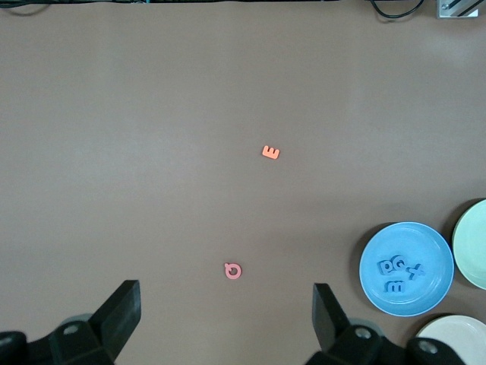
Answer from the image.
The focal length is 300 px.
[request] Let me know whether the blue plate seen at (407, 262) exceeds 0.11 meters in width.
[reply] Yes
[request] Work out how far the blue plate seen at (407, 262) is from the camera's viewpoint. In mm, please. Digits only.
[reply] 621
